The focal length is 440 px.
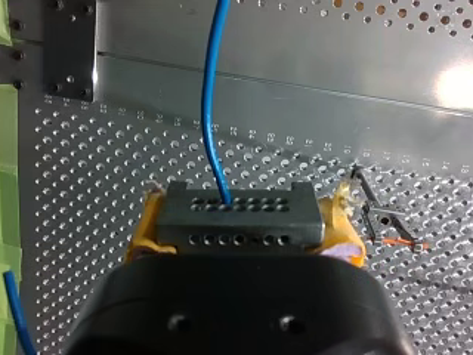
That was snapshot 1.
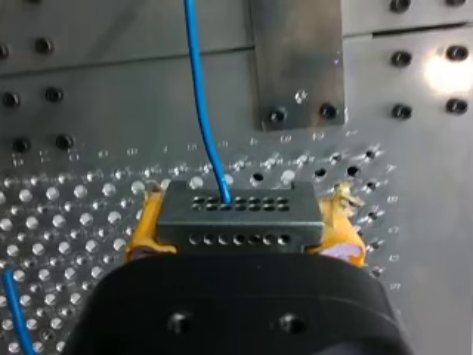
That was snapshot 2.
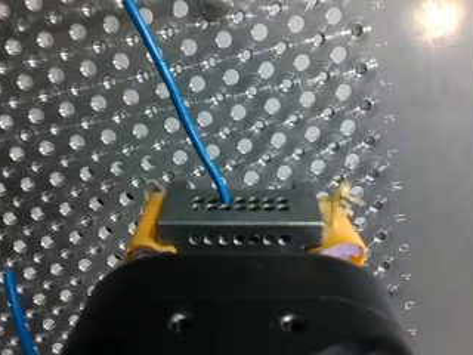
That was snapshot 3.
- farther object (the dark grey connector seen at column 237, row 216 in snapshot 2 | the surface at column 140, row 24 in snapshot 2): the surface at column 140, row 24 in snapshot 2
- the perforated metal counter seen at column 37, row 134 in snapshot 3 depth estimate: 271 millimeters
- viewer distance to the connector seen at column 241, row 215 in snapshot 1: 122 millimeters
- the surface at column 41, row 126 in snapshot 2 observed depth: 296 millimeters
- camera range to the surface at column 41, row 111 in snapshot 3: 267 millimeters
